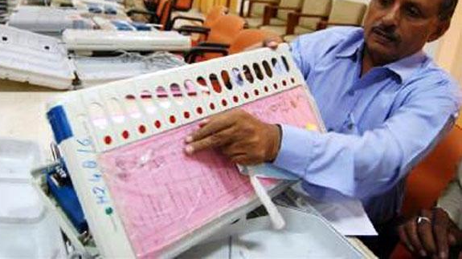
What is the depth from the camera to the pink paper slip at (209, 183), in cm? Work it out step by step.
Edge pixels: (109, 190), (318, 119)
Actual size across the line of sight ≈ 32.3 cm
Size in pixels = √((318 − 109)² + (190 − 119)²) = 221 px
Focal length ≈ 430 px
Distance = focal length × actual size / size in pixels = 430 × 32.3 / 221 = 62.8 cm
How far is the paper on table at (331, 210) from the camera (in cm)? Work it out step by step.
Edge pixels: (299, 182), (363, 236)
Actual size across the line of sight ≈ 16.5 cm
Size in pixels = √((363 − 299)² + (236 − 182)²) = 84 px
Distance = focal length × actual size / size in pixels = 430 × 16.5 / 84 = 84.5 cm
